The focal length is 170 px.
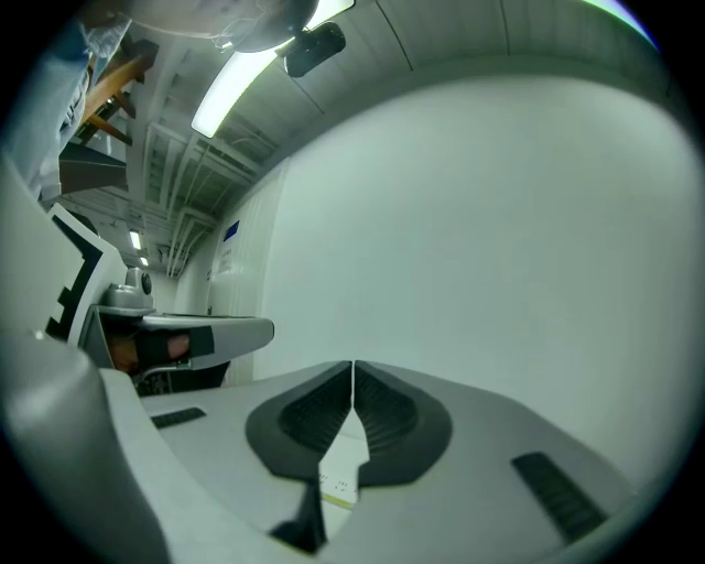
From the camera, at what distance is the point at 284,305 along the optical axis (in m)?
0.56

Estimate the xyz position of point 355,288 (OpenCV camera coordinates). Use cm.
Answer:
(0.5, 2.0, 44.0)

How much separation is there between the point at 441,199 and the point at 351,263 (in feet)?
0.97

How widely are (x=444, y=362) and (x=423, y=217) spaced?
13.51 inches

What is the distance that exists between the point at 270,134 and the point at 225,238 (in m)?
0.92

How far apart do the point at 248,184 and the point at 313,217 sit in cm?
116.9

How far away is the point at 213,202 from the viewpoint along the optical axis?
4.682 ft

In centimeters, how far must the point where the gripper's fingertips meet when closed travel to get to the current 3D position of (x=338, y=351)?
34.2

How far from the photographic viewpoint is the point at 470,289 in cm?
30.6

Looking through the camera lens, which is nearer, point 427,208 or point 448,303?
point 448,303

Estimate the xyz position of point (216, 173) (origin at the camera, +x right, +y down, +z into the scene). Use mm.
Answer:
(-1294, -1012, 1141)

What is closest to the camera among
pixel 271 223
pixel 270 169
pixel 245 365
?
pixel 245 365

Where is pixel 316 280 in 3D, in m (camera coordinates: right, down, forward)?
(-0.116, -0.001, 0.514)

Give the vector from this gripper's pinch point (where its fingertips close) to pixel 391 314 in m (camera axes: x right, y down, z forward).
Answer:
(0.096, 0.026, 0.271)

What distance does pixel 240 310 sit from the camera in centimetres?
72.4

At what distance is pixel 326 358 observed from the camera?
0.43 metres

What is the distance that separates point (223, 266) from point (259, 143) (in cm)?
105.7

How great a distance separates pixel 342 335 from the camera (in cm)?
42.6

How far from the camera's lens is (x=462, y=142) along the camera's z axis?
1.220 feet

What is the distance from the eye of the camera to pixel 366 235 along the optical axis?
46.2 cm

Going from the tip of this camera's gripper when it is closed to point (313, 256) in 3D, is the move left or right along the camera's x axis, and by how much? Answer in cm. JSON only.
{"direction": "left", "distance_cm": 12.8}

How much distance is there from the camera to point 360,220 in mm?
484

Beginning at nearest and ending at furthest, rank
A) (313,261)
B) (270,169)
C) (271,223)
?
(313,261) → (271,223) → (270,169)

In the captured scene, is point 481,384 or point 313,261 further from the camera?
point 313,261

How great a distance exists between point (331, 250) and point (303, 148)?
2.709 ft

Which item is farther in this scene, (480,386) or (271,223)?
(271,223)

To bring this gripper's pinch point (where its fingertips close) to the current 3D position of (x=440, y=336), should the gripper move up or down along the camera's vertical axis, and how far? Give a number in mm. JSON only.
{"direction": "down", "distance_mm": 64}
